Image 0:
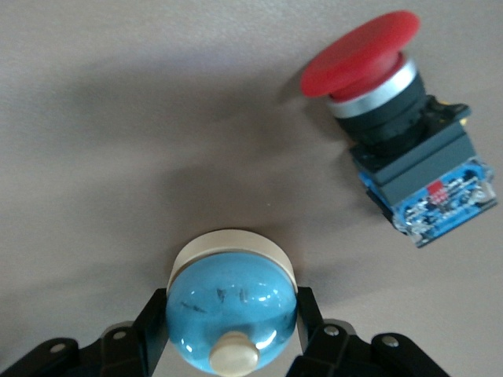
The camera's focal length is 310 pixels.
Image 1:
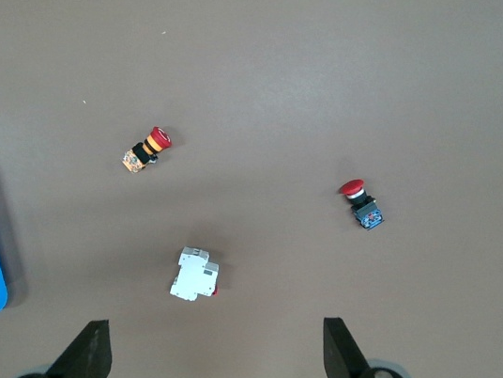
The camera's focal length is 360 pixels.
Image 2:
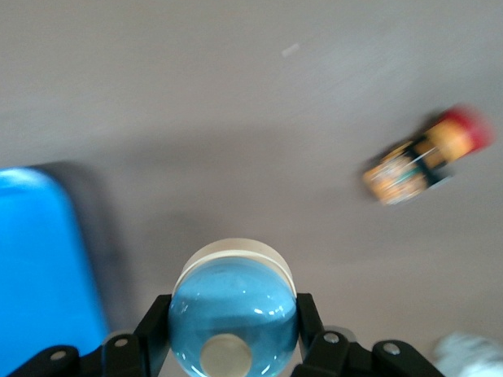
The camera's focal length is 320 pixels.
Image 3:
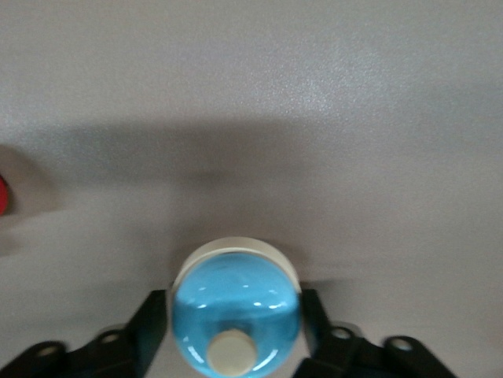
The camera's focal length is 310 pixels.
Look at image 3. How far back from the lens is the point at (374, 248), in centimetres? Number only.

15.2

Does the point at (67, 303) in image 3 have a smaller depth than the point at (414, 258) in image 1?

yes

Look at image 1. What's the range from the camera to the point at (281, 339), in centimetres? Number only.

64.4

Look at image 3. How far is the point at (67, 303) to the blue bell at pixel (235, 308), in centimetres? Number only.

10.0

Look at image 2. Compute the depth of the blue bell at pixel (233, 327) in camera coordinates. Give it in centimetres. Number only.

12.5

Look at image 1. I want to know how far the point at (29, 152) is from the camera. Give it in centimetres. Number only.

58.2

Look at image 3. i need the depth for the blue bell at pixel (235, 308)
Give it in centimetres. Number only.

12.3

